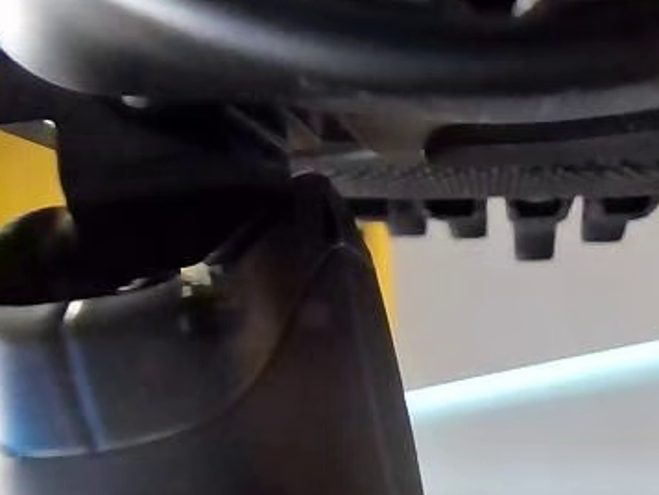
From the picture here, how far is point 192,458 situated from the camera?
5.3 cm

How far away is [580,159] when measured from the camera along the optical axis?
0.257ft

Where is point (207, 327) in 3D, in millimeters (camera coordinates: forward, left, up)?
(53, 11, -7)

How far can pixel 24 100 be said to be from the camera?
2.89 inches

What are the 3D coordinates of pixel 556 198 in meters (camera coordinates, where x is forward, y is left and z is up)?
(0.096, -0.041, 0.009)

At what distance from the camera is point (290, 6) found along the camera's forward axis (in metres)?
0.06

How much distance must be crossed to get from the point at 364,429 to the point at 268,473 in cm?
1.6

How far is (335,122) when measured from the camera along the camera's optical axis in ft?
0.24

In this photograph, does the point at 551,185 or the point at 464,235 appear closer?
the point at 551,185

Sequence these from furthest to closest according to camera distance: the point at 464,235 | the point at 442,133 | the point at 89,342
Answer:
the point at 464,235
the point at 442,133
the point at 89,342

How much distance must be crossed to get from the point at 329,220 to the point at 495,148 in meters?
0.03

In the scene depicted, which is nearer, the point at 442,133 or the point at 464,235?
the point at 442,133

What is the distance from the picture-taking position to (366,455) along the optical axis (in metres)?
0.07

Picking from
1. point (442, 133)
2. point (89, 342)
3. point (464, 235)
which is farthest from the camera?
point (464, 235)

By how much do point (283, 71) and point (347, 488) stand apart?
4.7 centimetres

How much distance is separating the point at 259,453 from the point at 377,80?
0.04m

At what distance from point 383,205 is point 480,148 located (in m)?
0.04

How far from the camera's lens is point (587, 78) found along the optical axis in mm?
55

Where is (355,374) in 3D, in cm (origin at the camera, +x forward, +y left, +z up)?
(6.6, -0.3, -1.5)

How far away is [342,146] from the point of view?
0.268 ft

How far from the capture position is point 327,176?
0.09 metres

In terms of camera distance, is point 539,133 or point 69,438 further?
point 539,133
